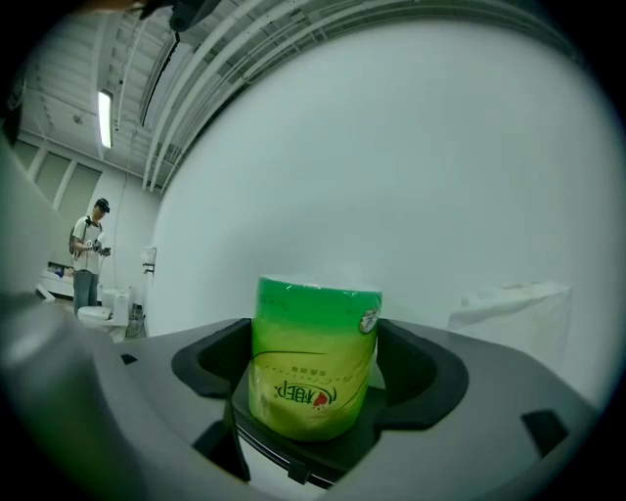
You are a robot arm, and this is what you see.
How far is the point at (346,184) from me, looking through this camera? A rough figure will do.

Approx. 0.17 m.

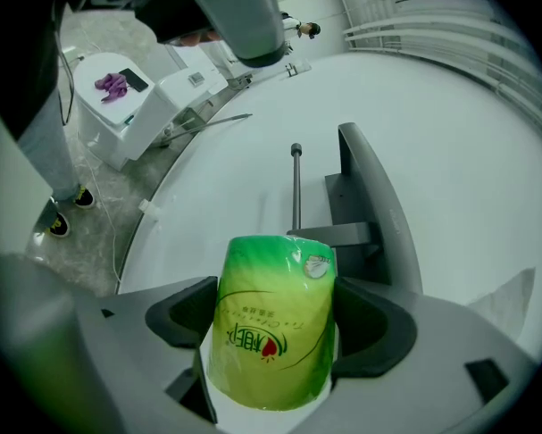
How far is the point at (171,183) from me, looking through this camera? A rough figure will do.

Approx. 0.64 m.

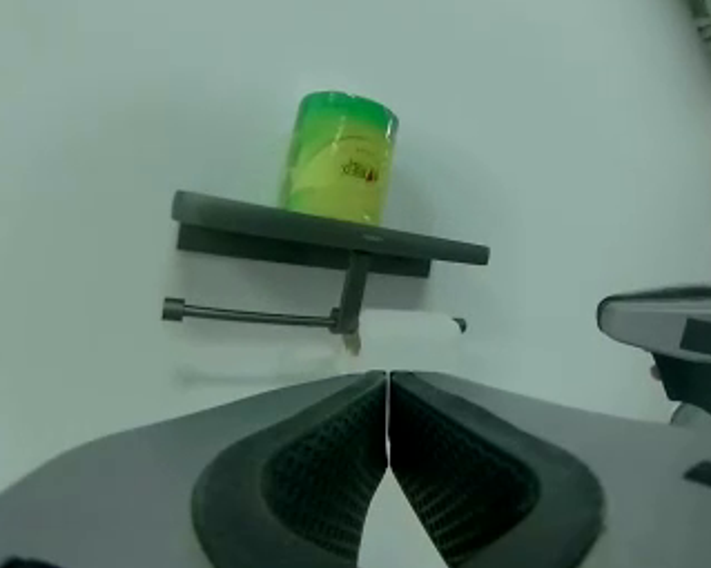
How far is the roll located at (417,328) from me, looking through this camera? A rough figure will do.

Approx. 0.30 m.

